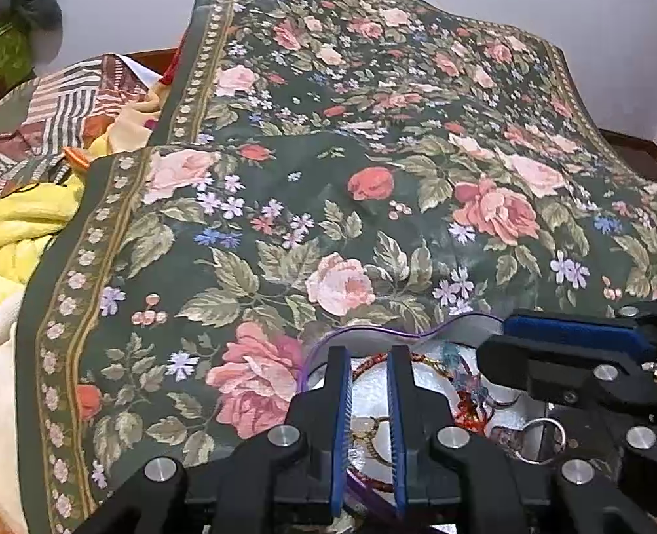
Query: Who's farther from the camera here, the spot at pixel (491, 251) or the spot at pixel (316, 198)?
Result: The spot at pixel (316, 198) is the farther one.
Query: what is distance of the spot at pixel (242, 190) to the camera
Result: Around 247mm.
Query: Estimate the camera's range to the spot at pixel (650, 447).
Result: Looks like 60mm.
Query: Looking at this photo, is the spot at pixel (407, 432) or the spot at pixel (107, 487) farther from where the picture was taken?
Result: The spot at pixel (107, 487) is more distant.
